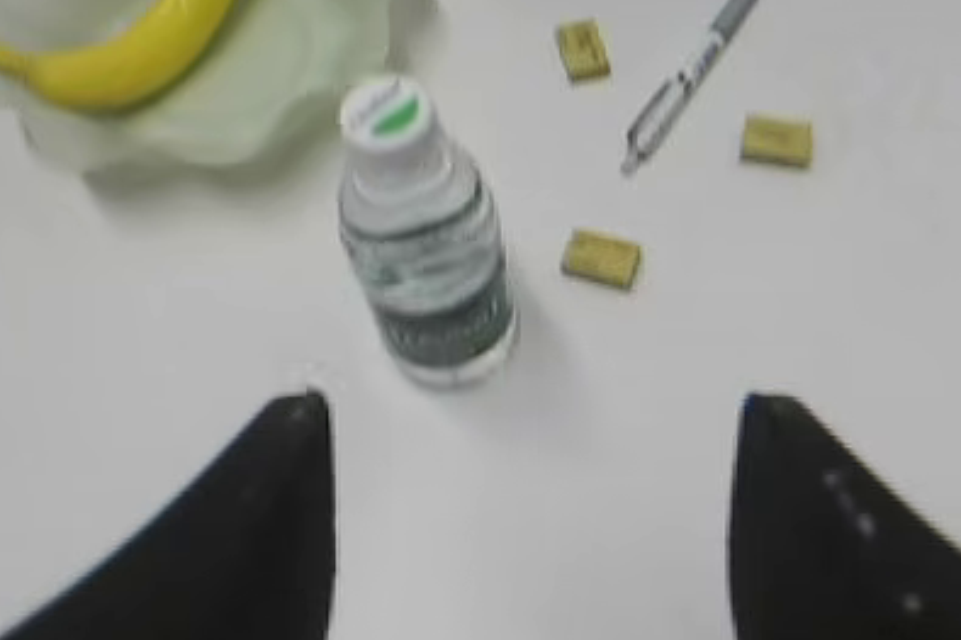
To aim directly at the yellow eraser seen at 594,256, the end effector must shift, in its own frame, down.
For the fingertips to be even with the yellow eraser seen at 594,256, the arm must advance 0.379 m.
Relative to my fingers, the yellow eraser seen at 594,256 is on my right.
